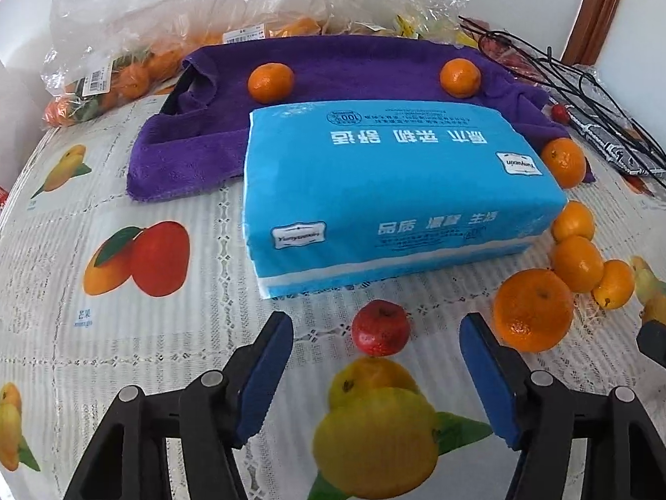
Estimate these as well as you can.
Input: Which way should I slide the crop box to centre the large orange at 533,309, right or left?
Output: right
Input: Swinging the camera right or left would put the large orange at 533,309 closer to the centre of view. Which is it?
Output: right
